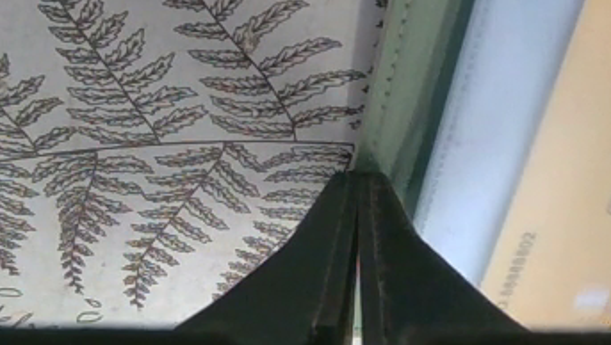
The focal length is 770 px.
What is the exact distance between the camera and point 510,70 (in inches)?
5.21

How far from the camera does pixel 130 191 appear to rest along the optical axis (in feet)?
0.487

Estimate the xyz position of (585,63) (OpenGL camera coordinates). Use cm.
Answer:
(5.0, 2.0, -13.2)

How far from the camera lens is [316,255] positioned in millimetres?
102

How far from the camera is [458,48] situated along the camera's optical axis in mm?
130

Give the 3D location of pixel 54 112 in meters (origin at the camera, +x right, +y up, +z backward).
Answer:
(-0.043, 0.011, -0.136)

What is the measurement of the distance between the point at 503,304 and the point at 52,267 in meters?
0.093

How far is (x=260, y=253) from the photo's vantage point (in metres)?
0.161

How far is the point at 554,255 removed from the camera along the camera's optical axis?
0.159m

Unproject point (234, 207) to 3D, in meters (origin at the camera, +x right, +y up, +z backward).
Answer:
(-0.014, -0.006, -0.153)

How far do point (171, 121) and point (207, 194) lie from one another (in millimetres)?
18

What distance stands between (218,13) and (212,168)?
32 mm

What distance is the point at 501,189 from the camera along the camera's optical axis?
14.8 cm

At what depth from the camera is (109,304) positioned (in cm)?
16.6

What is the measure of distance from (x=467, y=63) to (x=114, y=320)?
0.302 ft

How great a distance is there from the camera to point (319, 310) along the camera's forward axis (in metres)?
0.085

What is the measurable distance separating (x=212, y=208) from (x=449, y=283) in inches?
2.77
